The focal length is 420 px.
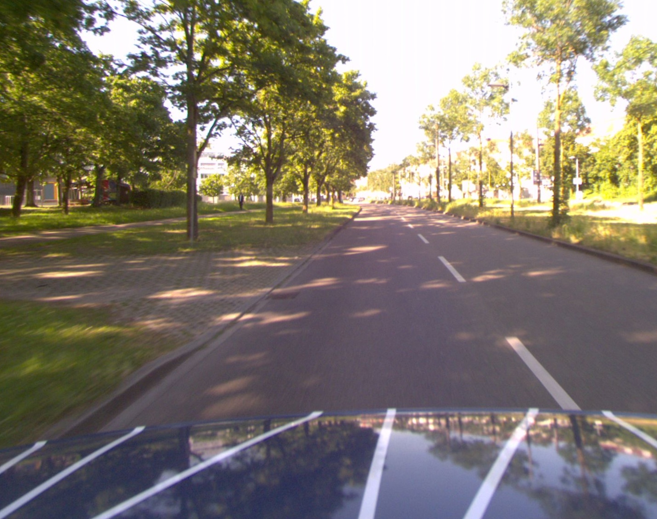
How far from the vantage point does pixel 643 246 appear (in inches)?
362

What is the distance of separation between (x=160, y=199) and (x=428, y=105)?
88.0ft

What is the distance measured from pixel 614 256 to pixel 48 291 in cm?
1104

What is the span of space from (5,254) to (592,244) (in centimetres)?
1510

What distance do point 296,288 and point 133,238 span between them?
9.68 meters

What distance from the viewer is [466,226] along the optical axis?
1898 cm

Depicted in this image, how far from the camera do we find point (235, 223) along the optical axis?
22.0 meters

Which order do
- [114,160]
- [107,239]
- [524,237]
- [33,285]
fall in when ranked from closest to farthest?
[33,285], [524,237], [107,239], [114,160]

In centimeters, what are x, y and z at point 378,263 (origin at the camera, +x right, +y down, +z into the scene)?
(131, 8, 1050)

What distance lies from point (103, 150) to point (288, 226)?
11.5 meters

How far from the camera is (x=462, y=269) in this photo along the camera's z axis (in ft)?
29.2

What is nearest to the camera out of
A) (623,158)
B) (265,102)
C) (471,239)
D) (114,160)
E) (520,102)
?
(471,239)

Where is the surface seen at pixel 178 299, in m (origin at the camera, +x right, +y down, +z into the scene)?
(-2.43, 0.62, 7.75)

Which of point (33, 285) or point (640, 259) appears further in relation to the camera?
point (33, 285)

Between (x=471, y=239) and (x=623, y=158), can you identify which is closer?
(x=471, y=239)

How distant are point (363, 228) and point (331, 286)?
13.0 m

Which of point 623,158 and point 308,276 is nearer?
point 308,276

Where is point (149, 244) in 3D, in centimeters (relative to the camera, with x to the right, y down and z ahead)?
(-553, -59, 1445)

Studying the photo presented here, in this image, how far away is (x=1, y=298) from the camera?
811 centimetres

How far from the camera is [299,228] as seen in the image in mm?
19254

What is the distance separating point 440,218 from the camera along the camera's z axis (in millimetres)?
25656

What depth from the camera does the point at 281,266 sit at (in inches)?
420

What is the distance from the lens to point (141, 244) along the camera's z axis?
1431 cm
